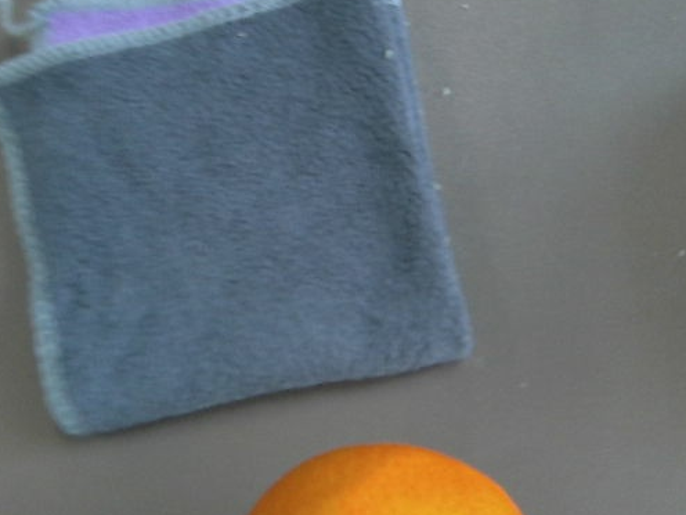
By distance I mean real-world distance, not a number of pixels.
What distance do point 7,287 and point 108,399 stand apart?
0.051 meters

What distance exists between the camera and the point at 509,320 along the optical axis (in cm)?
20.3

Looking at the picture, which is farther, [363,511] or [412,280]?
[412,280]

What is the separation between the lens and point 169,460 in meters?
0.195

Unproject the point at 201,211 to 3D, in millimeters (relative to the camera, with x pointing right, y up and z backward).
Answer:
(-44, 14, -196)

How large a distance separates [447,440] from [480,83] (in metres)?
0.115

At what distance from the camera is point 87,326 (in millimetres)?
189

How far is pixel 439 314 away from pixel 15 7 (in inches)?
6.72

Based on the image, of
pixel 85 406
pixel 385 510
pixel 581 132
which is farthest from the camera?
pixel 581 132

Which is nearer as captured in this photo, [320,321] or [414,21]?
[320,321]

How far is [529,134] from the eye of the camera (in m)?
0.210

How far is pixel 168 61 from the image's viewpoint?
0.661ft

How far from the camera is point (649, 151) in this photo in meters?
0.211

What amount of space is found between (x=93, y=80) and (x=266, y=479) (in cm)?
13.5

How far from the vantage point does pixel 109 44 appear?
0.201 metres

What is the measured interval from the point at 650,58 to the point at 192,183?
15.6 cm

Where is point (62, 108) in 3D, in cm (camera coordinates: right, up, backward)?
(-8.8, 4.7, -19.8)

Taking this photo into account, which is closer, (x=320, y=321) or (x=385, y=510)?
(x=385, y=510)

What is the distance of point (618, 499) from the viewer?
19.7 centimetres

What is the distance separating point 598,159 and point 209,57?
12.9 centimetres

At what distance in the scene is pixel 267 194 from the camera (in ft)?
0.644

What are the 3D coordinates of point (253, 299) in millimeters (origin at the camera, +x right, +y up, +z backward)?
(-27, -13, -191)

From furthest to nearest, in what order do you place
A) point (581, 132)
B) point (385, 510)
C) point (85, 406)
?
point (581, 132)
point (85, 406)
point (385, 510)
